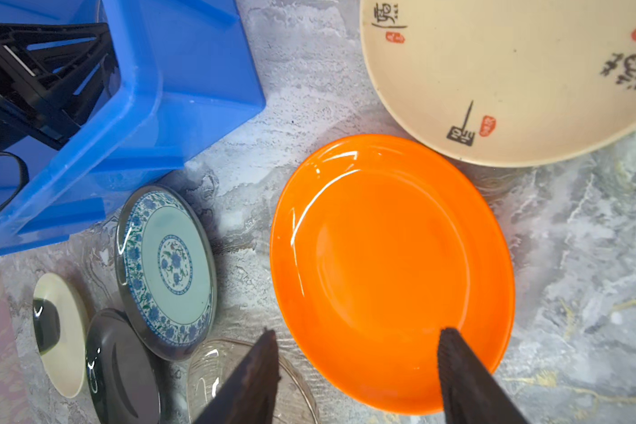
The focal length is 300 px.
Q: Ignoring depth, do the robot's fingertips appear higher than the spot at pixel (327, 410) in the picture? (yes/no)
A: Yes.
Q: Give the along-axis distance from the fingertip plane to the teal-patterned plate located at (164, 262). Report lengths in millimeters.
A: 166 millimeters from the fingertips.
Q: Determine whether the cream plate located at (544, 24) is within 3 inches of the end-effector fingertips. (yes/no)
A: No
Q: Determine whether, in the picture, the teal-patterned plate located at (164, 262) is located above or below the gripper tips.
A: The teal-patterned plate located at (164, 262) appears above the gripper tips in the picture.
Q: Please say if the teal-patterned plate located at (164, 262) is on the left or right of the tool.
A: Going by the photo, left.
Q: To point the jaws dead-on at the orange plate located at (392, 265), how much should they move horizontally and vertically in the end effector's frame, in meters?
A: Move 0.022 meters to the right and 0.042 meters down.
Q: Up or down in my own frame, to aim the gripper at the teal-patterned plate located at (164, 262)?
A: Move down.
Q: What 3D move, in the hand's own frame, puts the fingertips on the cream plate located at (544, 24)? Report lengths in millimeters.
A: Measured from the fingertips in the gripper's frame, the cream plate located at (544, 24) lies 90 millimeters to the right, 83 millimeters up and 99 millimeters forward.
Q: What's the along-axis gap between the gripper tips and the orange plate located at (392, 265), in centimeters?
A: Something like 8.1 centimeters.
